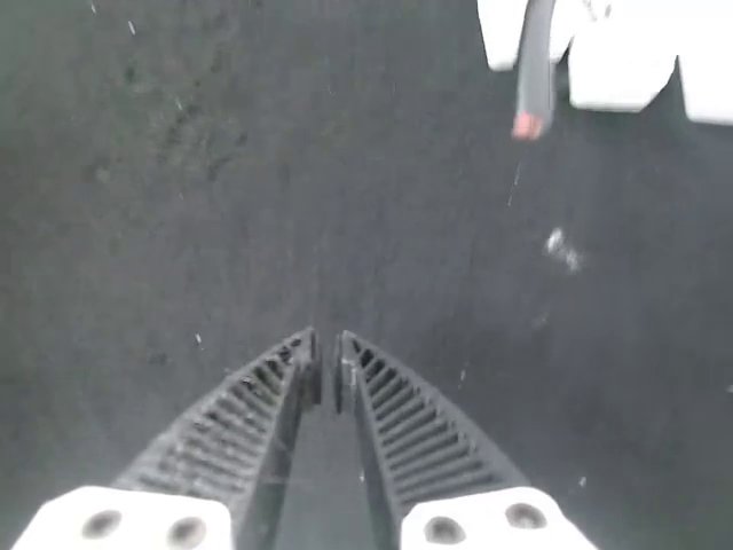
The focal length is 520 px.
Query: Quick one: depth of the spot at column 345, row 525?
Result: 15.4 cm
Query: Quick one: depth of the spot at column 220, row 262?
Result: 17.9 cm
Query: Quick one: depth of the spot at column 653, row 131?
Result: 18.5 cm
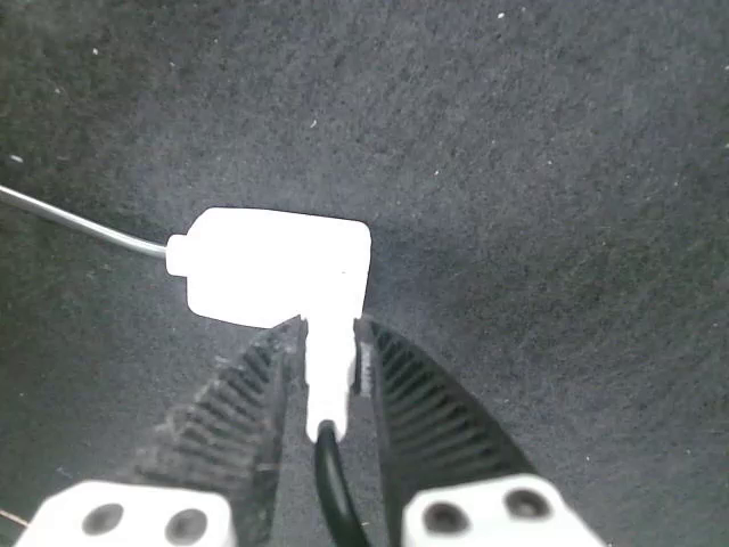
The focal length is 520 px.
Query: Quick one: depth of the white two-prong plug at column 332, row 382?
Result: 12.1 cm
Query: Quick one: depth of the spot at column 600, row 234?
Result: 14.7 cm
Query: Quick one: depth of the spot at column 467, row 76?
Result: 13.1 cm
